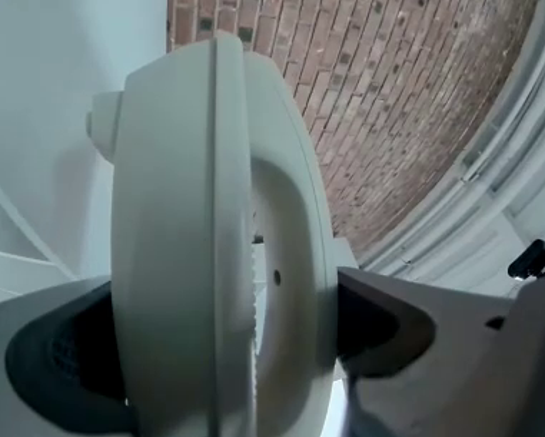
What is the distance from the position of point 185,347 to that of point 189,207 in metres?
0.04

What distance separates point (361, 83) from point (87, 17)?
2.726 ft

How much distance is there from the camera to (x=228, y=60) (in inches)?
2.38

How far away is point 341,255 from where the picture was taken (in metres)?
1.49

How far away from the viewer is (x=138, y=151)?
0.186 feet

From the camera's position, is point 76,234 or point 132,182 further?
point 76,234

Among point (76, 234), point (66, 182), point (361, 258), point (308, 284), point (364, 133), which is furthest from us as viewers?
point (361, 258)

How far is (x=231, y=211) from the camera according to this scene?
0.199 feet

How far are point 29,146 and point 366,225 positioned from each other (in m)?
1.82

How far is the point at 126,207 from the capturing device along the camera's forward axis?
0.06m

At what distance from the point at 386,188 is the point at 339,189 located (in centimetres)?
36.0

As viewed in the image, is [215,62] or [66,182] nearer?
[215,62]

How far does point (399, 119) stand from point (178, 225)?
1101 mm

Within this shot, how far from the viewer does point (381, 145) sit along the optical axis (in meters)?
0.98

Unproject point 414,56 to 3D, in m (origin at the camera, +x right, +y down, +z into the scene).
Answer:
(0.571, -0.559, 0.624)

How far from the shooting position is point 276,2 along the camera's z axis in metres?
0.40

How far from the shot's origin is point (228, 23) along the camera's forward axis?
42.2cm

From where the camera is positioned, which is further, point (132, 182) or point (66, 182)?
point (66, 182)

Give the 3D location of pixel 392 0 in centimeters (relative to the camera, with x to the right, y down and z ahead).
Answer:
(42.9, -63.7, 44.4)

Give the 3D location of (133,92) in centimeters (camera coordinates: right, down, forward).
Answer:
(-4.8, -4.3, 5.6)

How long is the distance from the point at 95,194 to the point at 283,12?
2.101 feet

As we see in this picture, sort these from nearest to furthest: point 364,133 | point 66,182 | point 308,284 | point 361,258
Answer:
point 308,284 < point 66,182 < point 364,133 < point 361,258

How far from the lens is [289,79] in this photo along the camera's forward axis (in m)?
0.61
